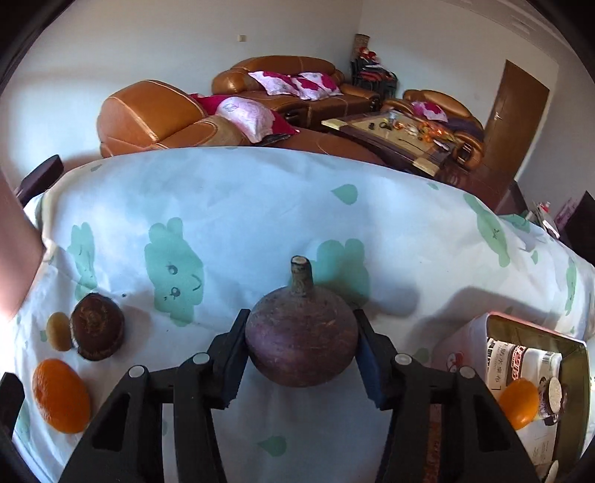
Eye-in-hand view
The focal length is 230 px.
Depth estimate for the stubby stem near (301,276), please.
Its depth is about 9 cm.
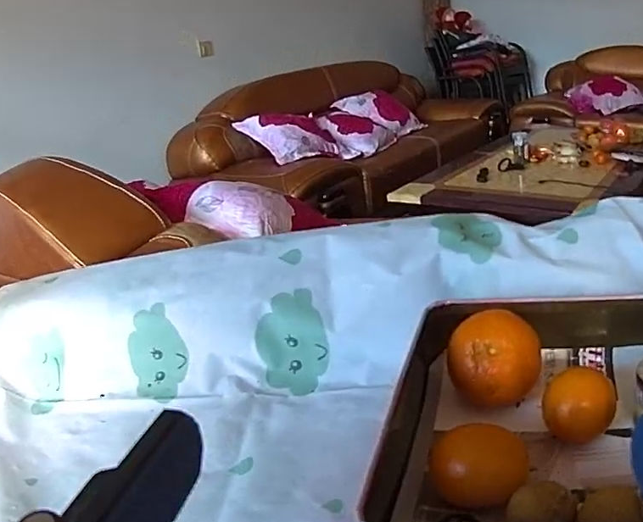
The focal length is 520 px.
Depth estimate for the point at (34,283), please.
Its depth is about 38 cm.
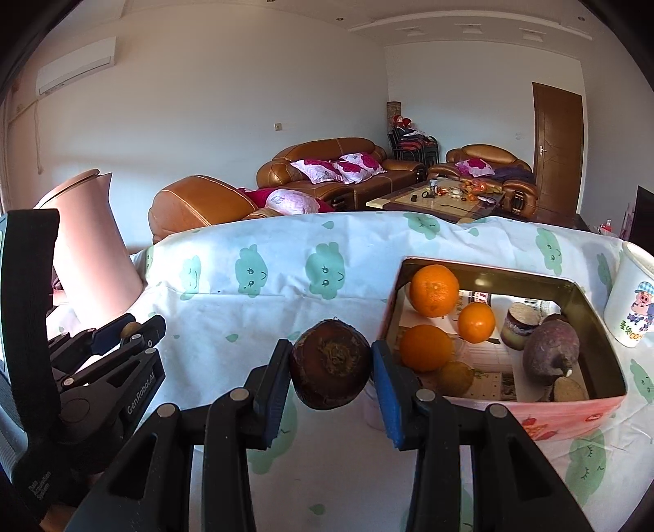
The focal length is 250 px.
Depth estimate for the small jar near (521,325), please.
Its depth is about 16 cm.
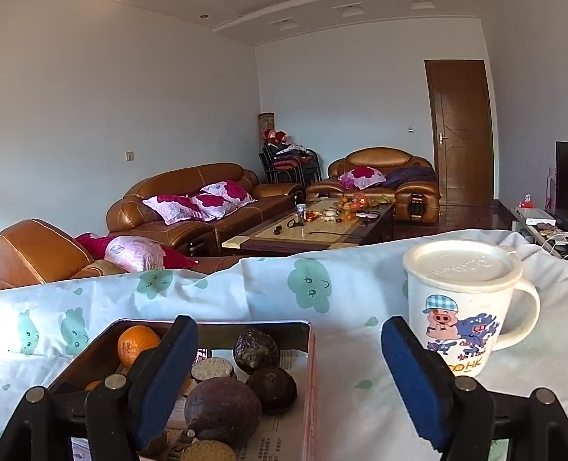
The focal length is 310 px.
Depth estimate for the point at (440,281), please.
Its depth is about 18 cm.
